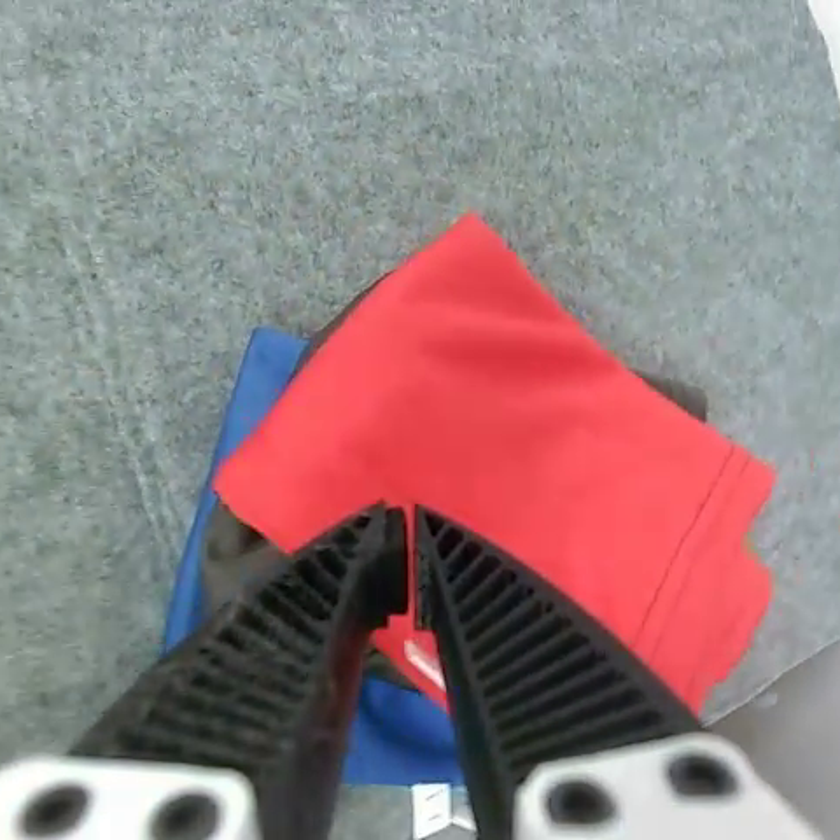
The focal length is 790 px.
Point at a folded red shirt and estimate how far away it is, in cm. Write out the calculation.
Position in the image: (510, 440)
Endpoints: (324, 339), (724, 676)
Span in the image = √((724 − 324)² + (676 − 339)²) = 523 px
True span ≈ 18.4 cm
Distance = focal length × true span / span in the image = 790 × 18.4 / 523 = 27.8 cm
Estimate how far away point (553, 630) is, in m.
0.10
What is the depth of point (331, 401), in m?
0.25
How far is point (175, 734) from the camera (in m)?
0.08
